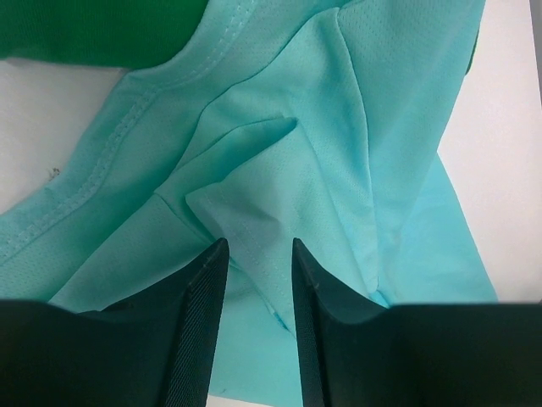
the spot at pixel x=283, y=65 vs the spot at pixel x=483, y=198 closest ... The spot at pixel x=283, y=65.
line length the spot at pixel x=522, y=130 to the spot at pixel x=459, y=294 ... 0.179 meters.
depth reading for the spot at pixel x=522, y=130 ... 0.315 meters.
